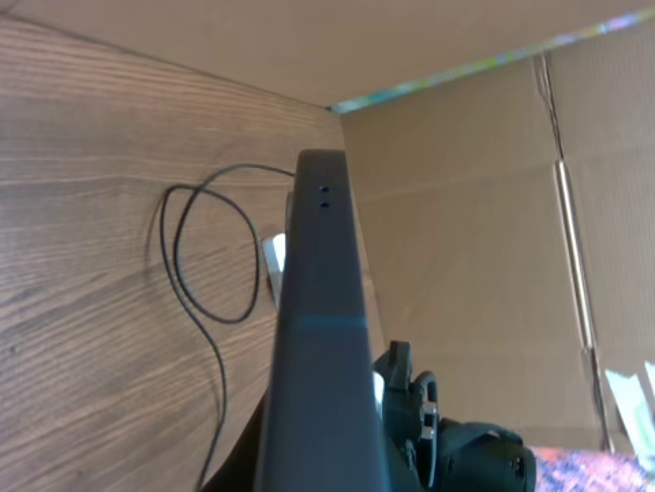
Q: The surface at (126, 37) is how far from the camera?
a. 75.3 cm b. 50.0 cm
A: b.
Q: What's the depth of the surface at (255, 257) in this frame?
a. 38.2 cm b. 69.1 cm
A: b.
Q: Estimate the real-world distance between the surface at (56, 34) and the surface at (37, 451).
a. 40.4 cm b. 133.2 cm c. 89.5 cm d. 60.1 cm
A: a.
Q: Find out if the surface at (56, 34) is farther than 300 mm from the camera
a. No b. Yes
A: b.
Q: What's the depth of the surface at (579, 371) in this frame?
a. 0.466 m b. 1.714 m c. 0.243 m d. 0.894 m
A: d.
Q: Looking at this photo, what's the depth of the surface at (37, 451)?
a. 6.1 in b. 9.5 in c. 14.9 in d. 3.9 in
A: c.
